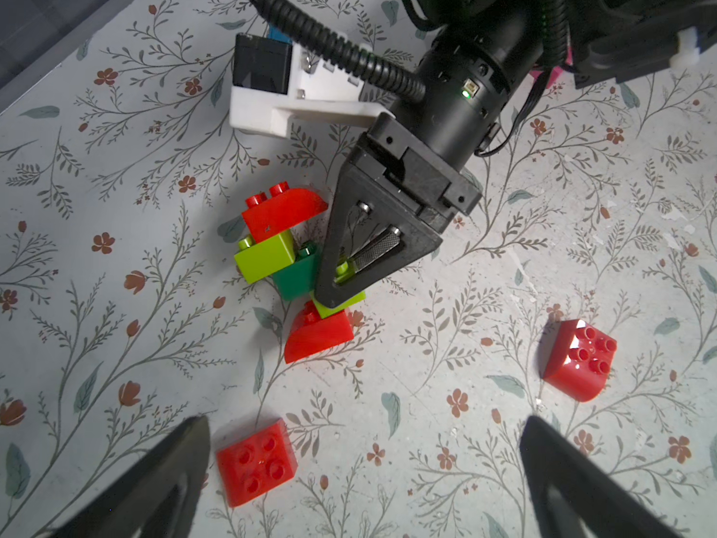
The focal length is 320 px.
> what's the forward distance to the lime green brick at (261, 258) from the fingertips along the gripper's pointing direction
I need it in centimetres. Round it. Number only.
11
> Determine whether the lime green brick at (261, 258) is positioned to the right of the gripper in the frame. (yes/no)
no
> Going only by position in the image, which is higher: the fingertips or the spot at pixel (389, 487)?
the fingertips
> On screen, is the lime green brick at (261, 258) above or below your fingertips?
above
